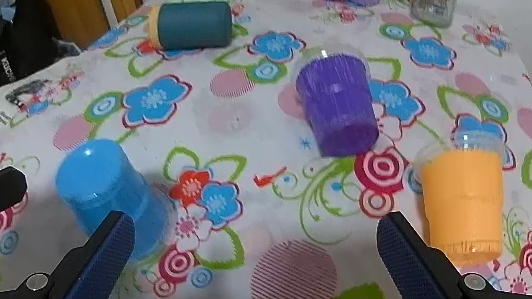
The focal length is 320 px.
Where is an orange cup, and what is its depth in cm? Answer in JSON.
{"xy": [459, 178], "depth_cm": 17.5}
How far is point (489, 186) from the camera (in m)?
0.166
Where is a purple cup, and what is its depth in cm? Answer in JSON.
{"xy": [333, 87], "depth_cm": 25.6}
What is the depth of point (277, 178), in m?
0.266
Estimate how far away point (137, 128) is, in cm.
32.8
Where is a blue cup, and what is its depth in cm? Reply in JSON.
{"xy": [98, 180], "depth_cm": 17.6}
